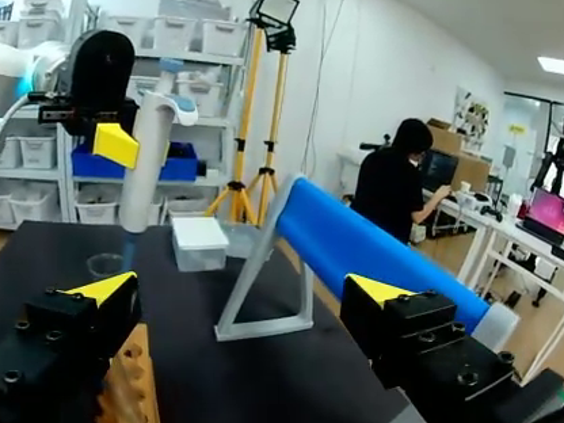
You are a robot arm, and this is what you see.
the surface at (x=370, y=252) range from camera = 9 inches
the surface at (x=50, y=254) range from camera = 18 inches
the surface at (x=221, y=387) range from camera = 13 inches
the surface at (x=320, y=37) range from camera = 91 inches
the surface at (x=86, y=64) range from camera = 8 inches
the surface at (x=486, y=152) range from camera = 163 inches
